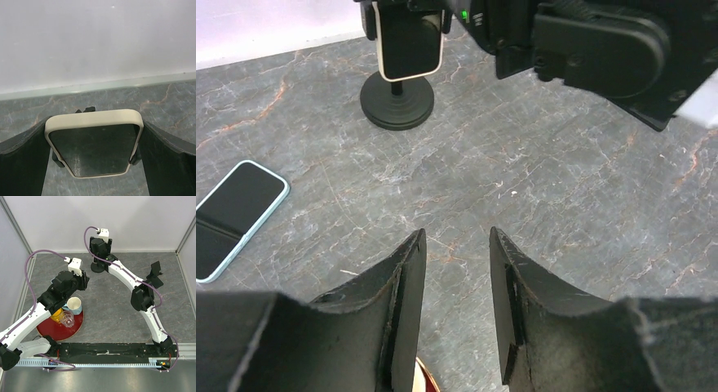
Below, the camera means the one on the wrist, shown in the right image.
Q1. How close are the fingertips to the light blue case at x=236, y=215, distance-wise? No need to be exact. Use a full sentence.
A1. From the end effector fingertips to the light blue case at x=236, y=215 it is 37cm.

